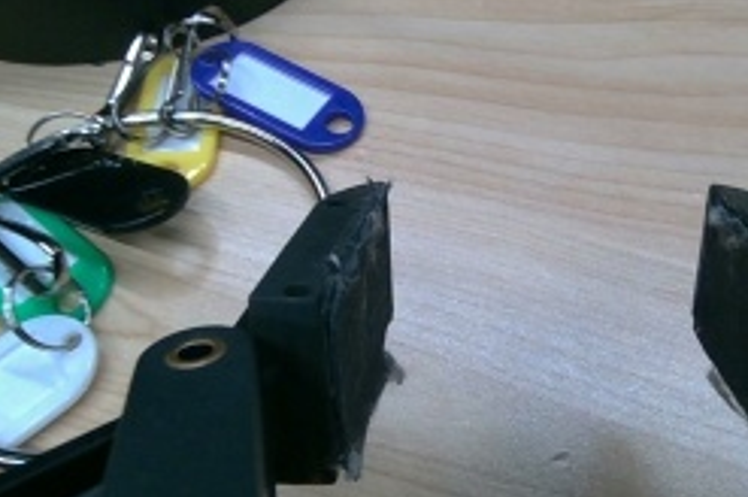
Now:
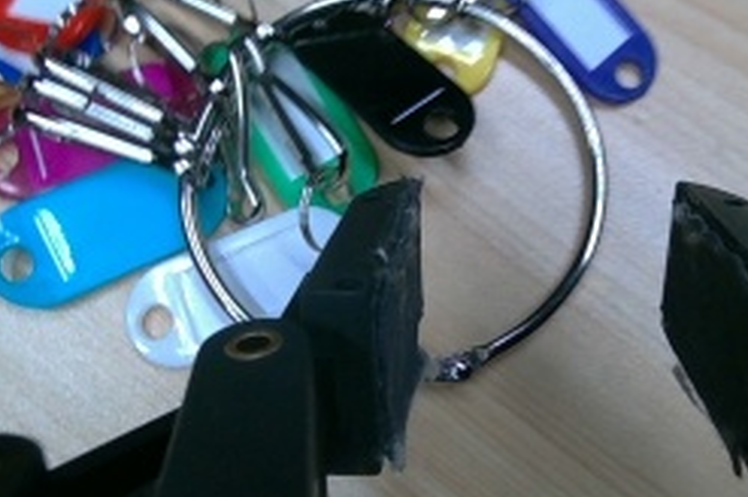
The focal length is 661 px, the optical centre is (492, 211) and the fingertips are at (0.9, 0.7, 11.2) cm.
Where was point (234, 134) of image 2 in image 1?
out of view
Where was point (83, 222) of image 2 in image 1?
out of view
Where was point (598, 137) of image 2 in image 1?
[318, 180]
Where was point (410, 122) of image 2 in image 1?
[123, 209]
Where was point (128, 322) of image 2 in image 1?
out of view
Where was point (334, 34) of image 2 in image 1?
[58, 175]
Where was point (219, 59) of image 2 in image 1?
out of view
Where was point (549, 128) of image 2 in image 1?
[275, 188]
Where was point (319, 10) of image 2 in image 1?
[31, 155]
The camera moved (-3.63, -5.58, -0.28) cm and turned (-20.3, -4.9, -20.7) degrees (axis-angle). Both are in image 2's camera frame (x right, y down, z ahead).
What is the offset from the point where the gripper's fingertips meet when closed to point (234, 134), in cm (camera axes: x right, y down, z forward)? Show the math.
In image 1: out of view, so can't triangulate
Depth by eye ~ 13.5 cm
Right of the camera = (x - centre x) * depth / focal length = (234 - 492) * 13.5 / 661 = -5.3 cm
Down from the camera = (y - centre y) * depth / focal length = (134 - 211) * 13.5 / 661 = -1.6 cm
Offset = (right, down, depth) - fingertips = (-5.3, -1.6, 13.5) - (0.9, 0.7, 11.2) = (-6.2, -2.3, 2.3) cm
If I closed now, would that point be between the fingertips? no
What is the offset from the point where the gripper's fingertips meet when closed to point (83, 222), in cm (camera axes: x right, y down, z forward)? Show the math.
In image 1: out of view, so can't triangulate
Depth by eye ~ 12.9 cm
Right of the camera = (x - centre x) * depth / focal length = (83 - 492) * 12.9 / 661 = -8.0 cm
Down from the camera = (y - centre y) * depth / focal length = (222 - 211) * 12.9 / 661 = 0.2 cm
Offset = (right, down, depth) - fingertips = (-8.0, 0.2, 12.9) - (0.9, 0.7, 11.2) = (-8.9, -0.5, 1.7) cm
If I closed now, would that point be between the fingertips? no
